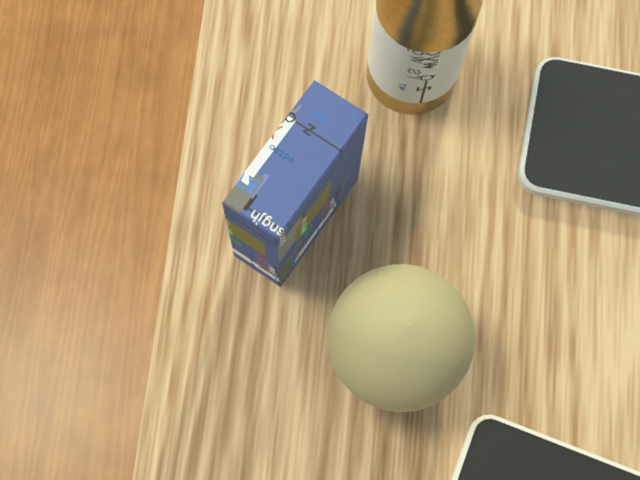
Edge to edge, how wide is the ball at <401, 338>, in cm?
Approx. 6.4 centimeters.
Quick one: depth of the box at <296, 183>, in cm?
Approx. 43.4 centimeters.
